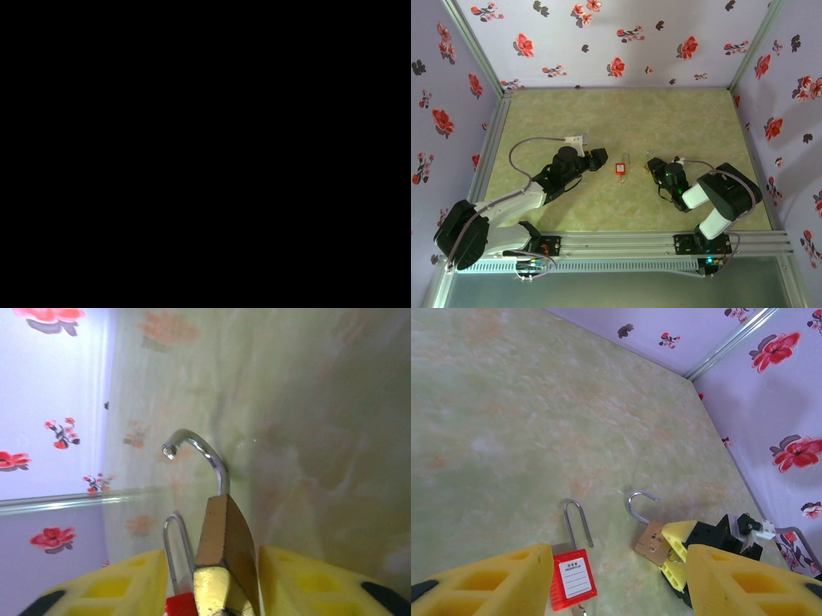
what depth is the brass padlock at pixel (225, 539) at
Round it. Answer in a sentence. In camera coordinates, the brass padlock at pixel (225, 539) has a depth of 8 centimetres.
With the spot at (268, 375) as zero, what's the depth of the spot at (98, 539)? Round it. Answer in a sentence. Along the optical axis, the spot at (98, 539) is offset behind the spot at (268, 375) by 70 centimetres.
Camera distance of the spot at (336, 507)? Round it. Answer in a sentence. The scene depth at the spot at (336, 507) is 8 centimetres.
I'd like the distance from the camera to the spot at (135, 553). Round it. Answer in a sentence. The spot at (135, 553) has a depth from the camera of 36 centimetres.
